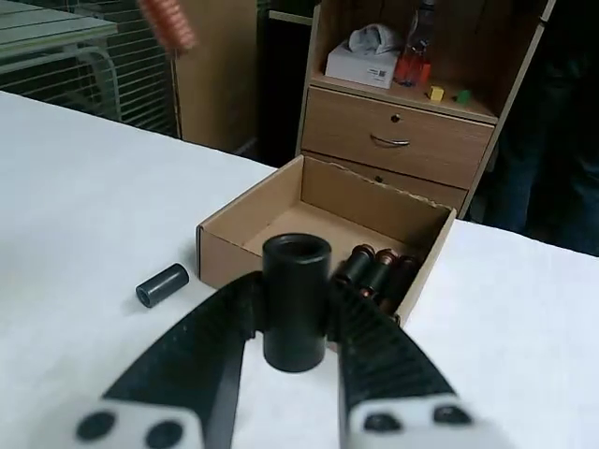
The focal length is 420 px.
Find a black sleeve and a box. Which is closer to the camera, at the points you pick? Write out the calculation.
Black sleeve: at (297, 297), depth ≈ 11.8 cm
Box: at (309, 210), depth ≈ 42.0 cm
Compare the depths: 11.8 < 42.0
Answer: black sleeve
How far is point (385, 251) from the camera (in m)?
0.35
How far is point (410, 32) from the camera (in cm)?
114.4
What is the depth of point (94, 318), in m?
0.28
